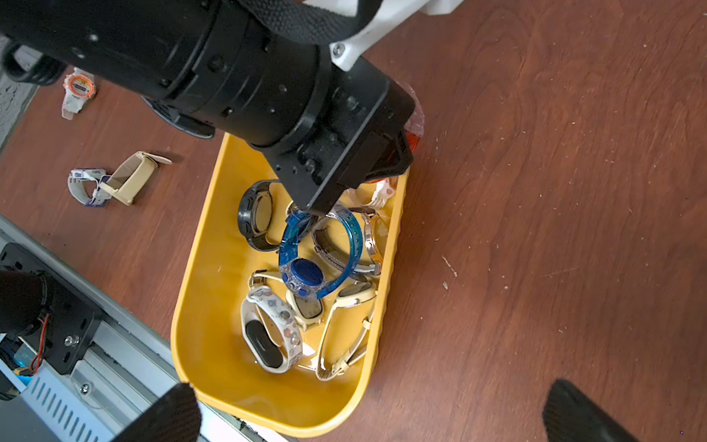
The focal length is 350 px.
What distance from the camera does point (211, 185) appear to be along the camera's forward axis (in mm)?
304

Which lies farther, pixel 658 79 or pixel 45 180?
pixel 45 180

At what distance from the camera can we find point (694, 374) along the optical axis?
0.22 metres

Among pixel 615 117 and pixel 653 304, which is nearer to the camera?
pixel 653 304

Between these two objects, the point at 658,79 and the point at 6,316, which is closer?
the point at 658,79

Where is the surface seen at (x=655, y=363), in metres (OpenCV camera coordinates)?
(0.205, 0.090, 0.231)

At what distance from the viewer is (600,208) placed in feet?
0.85

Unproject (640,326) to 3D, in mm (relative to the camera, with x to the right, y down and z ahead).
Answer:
(201, 68, 238)

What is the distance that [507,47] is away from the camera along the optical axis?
311 millimetres

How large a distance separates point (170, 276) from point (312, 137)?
0.945ft

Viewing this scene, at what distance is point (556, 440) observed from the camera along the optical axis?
91mm

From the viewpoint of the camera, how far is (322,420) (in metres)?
0.24

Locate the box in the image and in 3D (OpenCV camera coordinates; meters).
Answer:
(208, 274), at (-0.120, 0.041, 0.307)

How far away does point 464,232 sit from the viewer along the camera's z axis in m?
0.29

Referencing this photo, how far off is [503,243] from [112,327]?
15.88 inches

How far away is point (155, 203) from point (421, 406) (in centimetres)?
33.7

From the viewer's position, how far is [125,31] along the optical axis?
0.10m

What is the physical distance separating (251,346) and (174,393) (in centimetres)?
23.1
